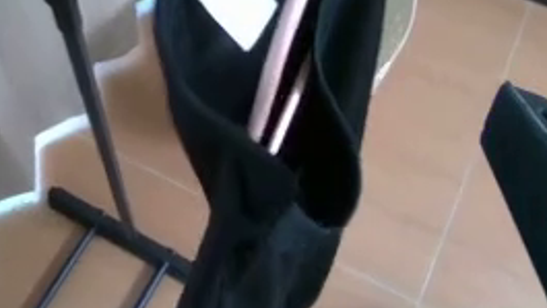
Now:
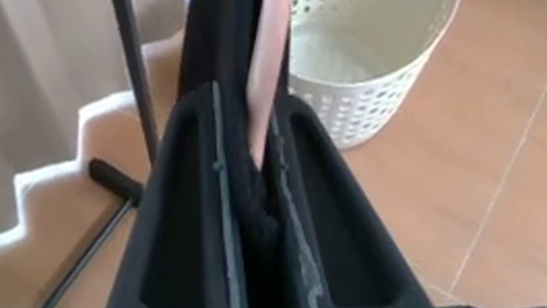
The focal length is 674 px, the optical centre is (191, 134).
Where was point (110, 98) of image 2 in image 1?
[65, 122]
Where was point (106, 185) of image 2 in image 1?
[67, 213]
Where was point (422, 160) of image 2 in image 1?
[384, 167]
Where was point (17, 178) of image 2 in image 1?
out of view
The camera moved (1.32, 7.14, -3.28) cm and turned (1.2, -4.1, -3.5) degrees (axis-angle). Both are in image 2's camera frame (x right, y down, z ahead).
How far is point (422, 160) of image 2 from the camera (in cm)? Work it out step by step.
Match in image 1: (384, 167)
Lens distortion: small
Without the rotation = (384, 167) rotated by (-1.2, 4.1, 3.5) degrees = (435, 196)
Parallax in y = 196 - 160 = 36 px
Pixels from centre = 196 - 134 = 62 px
Depth = (focal length * move down - pixels from centre * move ahead) / parallax = (674 * 7.14 - 62 * (-3.28)) / 36 = (4812.36 - (-203.36)) / 36 = 5015.72 / 36 = 139.3 cm
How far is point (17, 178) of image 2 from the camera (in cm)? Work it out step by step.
Match in image 1: out of view, so can't triangulate
Estimated depth ~ 136.6 cm
